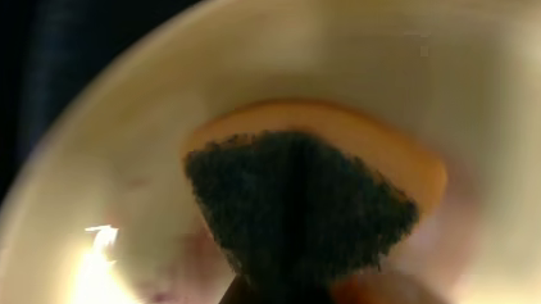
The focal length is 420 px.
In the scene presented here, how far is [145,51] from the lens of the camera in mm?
88

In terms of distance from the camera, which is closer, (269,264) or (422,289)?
(269,264)

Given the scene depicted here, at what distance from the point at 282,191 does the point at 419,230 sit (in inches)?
1.72

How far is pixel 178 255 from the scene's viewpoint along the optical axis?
0.346ft

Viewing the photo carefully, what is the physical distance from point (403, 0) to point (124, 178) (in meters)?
0.076

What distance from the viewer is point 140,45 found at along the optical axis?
0.322ft

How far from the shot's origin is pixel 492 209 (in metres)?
0.105

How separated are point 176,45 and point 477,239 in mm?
88

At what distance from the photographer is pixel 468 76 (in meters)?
0.097

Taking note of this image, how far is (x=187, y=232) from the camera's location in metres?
0.105

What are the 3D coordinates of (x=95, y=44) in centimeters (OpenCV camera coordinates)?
(-4.1, -2.5, 9.8)

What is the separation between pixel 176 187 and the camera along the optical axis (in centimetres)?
10.3

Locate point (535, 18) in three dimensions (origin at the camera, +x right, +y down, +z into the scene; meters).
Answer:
(0.057, -0.029, 0.087)

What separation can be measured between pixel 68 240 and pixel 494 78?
0.109 metres

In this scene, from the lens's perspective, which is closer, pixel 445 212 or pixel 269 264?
pixel 269 264

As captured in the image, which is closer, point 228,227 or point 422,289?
point 228,227

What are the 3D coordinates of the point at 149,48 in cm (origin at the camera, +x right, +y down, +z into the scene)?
(-2.6, -2.2, 8.8)

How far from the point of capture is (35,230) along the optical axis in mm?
97

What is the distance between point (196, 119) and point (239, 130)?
1.1 centimetres

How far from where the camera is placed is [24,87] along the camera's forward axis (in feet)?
0.325

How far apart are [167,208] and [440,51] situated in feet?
0.247
